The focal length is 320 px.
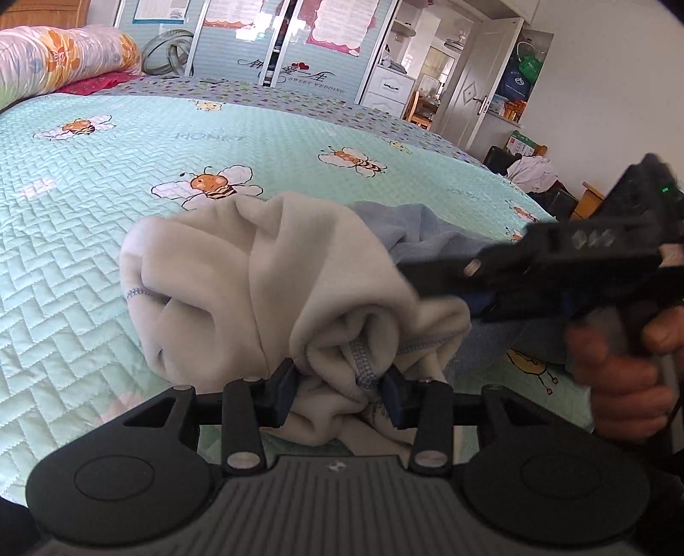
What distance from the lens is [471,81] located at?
8.043ft

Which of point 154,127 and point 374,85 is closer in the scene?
point 154,127

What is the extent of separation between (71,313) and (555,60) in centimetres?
321.2

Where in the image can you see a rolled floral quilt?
(56, 56)

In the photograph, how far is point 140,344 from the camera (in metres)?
0.163

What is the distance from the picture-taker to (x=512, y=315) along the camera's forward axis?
0.457 feet

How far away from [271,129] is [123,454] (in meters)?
0.695

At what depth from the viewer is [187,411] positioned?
77 millimetres

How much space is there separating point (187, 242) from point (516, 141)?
2.671 metres

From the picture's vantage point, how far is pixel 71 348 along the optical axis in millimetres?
138

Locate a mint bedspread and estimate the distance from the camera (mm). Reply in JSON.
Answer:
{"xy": [107, 180], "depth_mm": 292}

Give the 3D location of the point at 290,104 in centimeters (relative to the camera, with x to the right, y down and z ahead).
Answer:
(-17.2, -67.7, 101.7)

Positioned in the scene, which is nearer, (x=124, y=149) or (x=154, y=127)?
(x=124, y=149)

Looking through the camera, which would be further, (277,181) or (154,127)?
(154,127)

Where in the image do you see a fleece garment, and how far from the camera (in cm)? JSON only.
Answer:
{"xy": [265, 273], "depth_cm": 12.8}

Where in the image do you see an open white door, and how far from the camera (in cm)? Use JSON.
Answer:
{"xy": [483, 81], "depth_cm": 228.2}

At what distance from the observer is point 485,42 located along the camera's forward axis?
2.193 metres

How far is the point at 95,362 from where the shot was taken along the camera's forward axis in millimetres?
140

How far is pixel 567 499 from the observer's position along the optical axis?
0.123 feet

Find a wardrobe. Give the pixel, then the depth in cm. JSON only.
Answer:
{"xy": [278, 43], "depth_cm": 178.6}

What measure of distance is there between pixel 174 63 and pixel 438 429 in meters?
2.624

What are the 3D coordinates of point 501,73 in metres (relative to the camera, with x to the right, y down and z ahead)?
(1.452, -1.912, 2.049)
